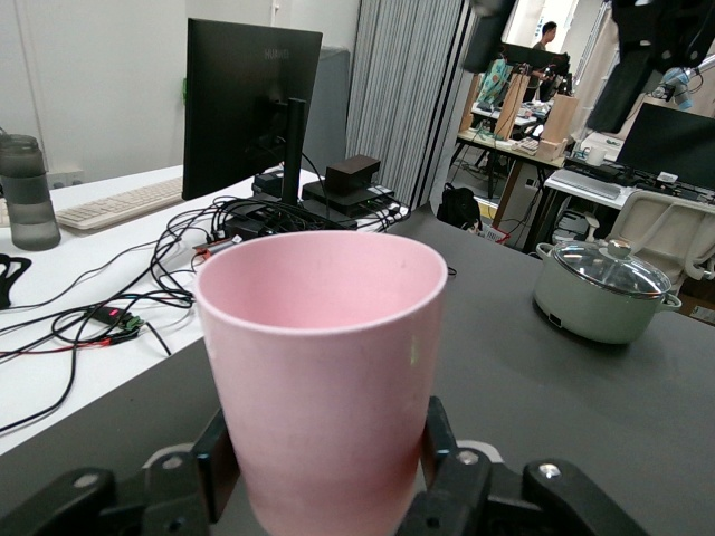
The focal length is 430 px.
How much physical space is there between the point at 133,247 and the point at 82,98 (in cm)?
156.8

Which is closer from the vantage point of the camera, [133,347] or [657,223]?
[133,347]

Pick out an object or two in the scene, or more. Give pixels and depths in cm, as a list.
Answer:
- monitor (248, 112): 89.9 cm

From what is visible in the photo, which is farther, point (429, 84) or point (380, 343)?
point (429, 84)

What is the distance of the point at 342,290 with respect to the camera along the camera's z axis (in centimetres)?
15.4

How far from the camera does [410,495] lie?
0.462 ft

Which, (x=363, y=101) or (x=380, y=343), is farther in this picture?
(x=363, y=101)

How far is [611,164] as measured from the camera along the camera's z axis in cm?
233.2

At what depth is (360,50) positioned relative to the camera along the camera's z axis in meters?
2.420

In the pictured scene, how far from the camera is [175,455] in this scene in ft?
0.385

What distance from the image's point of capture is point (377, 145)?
8.360 ft

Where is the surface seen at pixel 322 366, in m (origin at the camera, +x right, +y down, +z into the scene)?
(-0.008, 0.020, 0.092)

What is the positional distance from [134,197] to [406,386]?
1184 millimetres

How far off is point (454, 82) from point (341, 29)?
1.422 meters

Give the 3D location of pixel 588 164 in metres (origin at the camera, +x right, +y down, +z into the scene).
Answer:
(1.226, -0.584, 2.322)

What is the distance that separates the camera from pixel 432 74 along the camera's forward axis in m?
2.229

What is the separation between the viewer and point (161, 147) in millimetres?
2460

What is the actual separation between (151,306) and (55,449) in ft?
0.980
